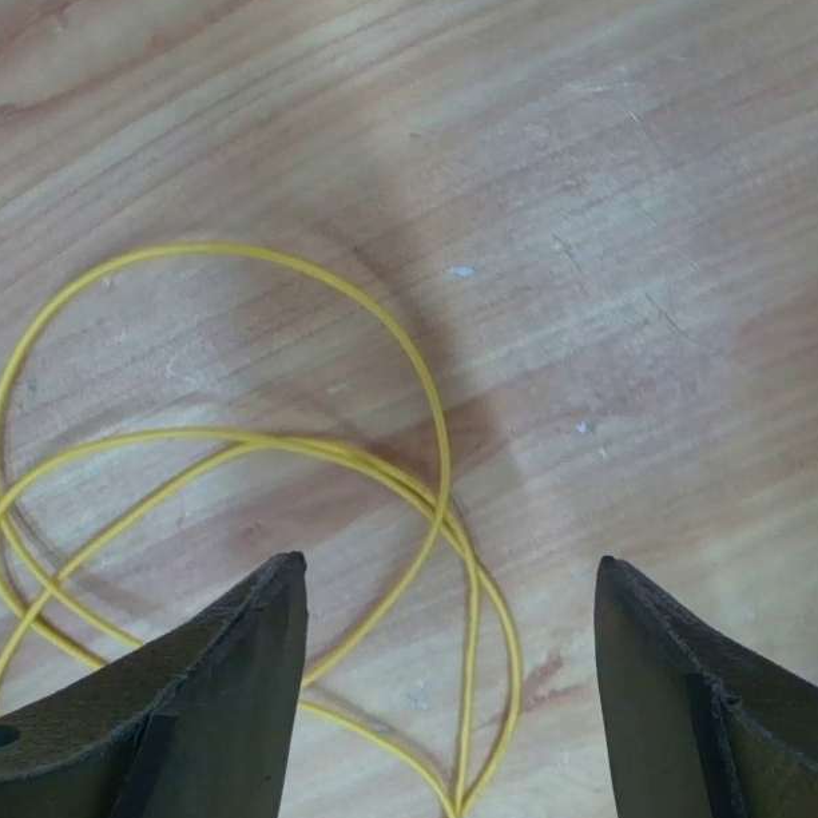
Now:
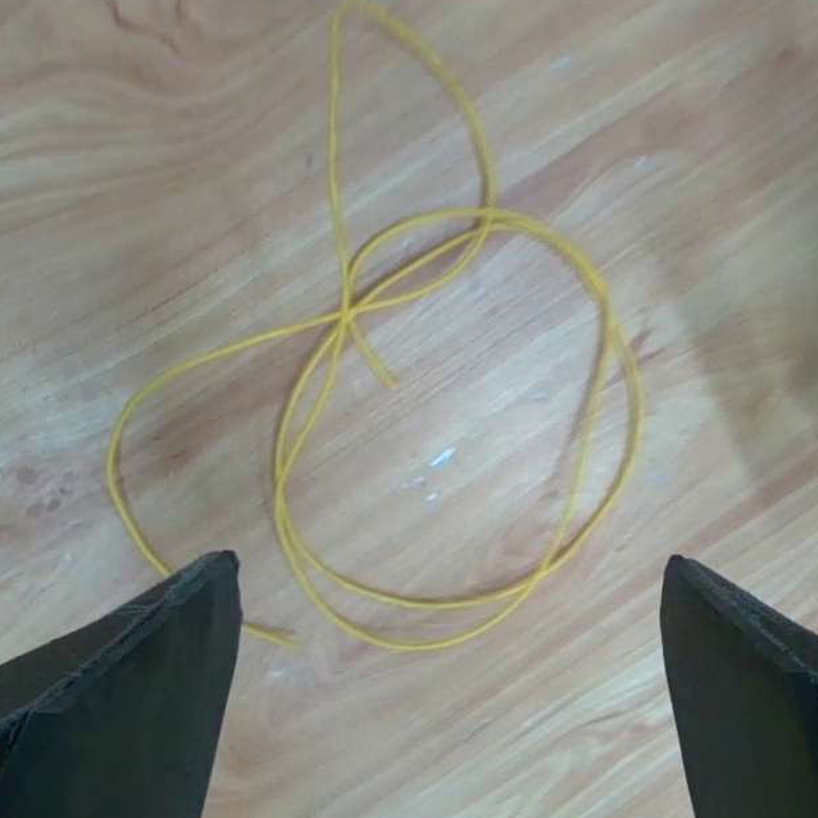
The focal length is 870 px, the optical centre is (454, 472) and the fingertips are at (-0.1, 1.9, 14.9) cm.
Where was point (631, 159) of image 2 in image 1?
[571, 422]
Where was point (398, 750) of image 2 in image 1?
out of view
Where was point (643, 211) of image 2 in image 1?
[582, 496]
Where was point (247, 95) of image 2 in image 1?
out of view
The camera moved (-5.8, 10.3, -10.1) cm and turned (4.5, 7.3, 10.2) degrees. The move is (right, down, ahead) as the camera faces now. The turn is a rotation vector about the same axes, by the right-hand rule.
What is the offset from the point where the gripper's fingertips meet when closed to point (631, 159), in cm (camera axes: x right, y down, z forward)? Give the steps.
Same point in image 1: (571, 422)
Lens distortion: small
With the camera's turn undone = (571, 422) rotated by (-4.5, -7.3, -10.2) degrees = (455, 480)
Disparity in y = 480 - 159 = 321 px
Pixels from centre = 480 - 472 = 8 px
Depth = (focal length * move down - pixels from centre * move ahead) / disparity = (870 * 10.3 - 8 * (-10.1)) / 321 = (8961 - (-80.8)) / 321 = 9041.8 / 321 = 28.2 cm
Right of the camera = (x - centre x) * depth / focal length = (631 - 454) * 28.2 / 870 = 5.7 cm
Down from the camera = (y - centre y) * depth / focal length = (159 - 472) * 28.2 / 870 = -10.1 cm
Offset = (right, down, depth) - fingertips = (5.7, -10.1, 28.2) - (-0.1, 1.9, 14.9) = (5.8, -12.0, 13.3) cm
Between the fingers? no
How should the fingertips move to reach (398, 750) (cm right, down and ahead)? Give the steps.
Same point in image 1: out of view, so can't triangulate
Depth ~ 30.8 cm
Right of the camera = (x - centre x) * depth / focal length = (398 - 454) * 30.8 / 870 = -2.0 cm
Down from the camera = (y - centre y) * depth / focal length = (750 - 472) * 30.8 / 870 = 9.8 cm
Offset = (right, down, depth) - fingertips = (-2.0, 9.8, 30.8) - (-0.1, 1.9, 14.9) = (-1.9, 7.9, 15.9) cm
Between the fingers? no
